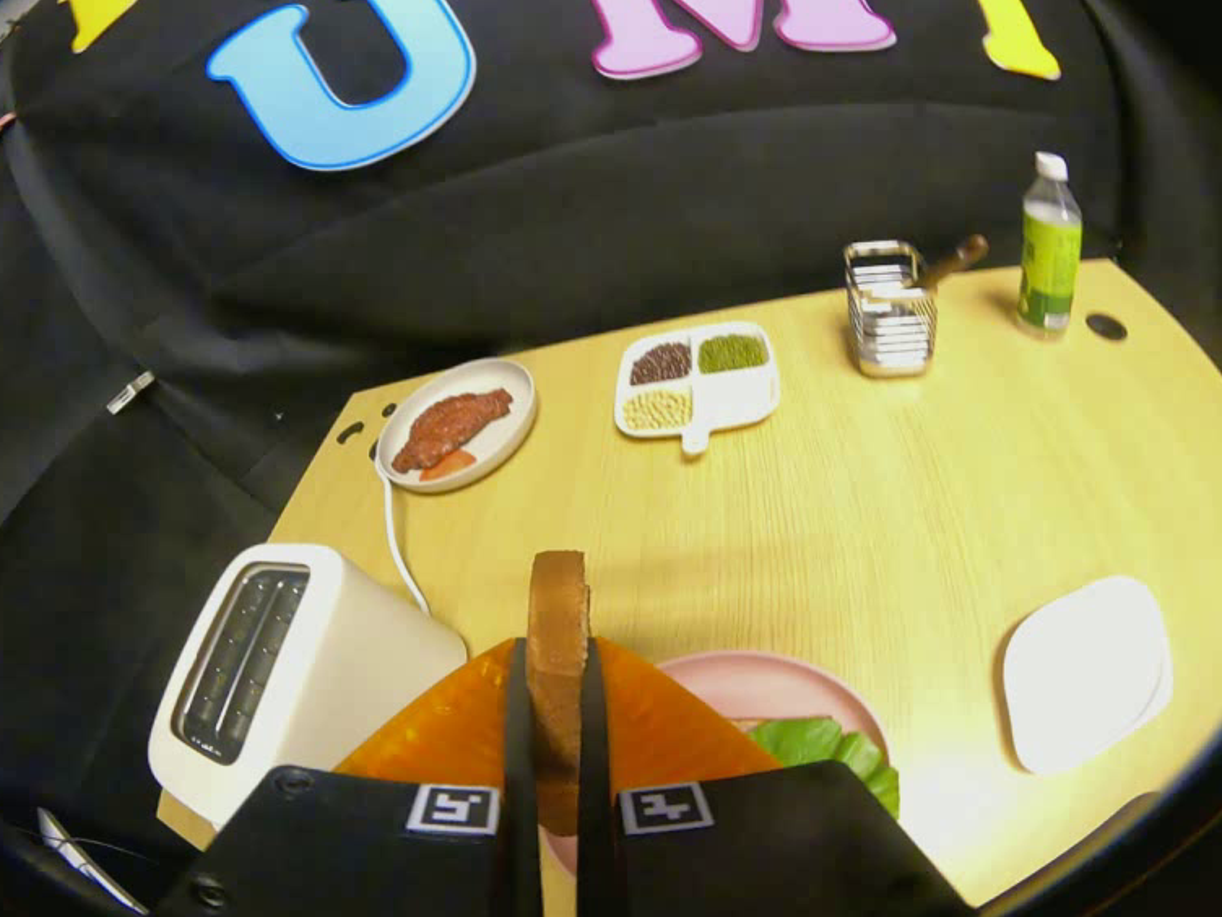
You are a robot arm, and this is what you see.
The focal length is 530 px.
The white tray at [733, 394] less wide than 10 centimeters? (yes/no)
No
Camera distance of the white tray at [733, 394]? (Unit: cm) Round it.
46 centimeters
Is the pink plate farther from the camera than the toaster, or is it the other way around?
The pink plate
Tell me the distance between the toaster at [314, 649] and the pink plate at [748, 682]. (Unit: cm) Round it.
24 centimeters
